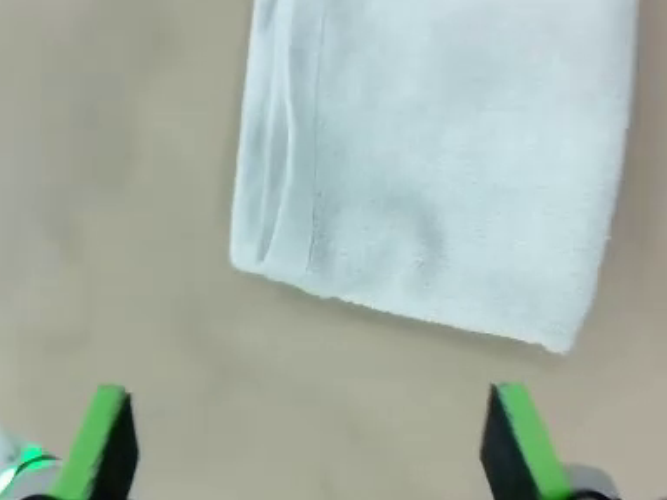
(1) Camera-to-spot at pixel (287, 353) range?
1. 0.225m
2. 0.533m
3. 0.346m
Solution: 3. 0.346m
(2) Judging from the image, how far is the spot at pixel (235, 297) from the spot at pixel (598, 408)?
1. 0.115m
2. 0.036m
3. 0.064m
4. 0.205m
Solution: 4. 0.205m
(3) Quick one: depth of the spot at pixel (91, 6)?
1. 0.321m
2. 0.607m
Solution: 1. 0.321m
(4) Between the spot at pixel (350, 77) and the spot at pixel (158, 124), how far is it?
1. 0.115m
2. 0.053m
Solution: 1. 0.115m
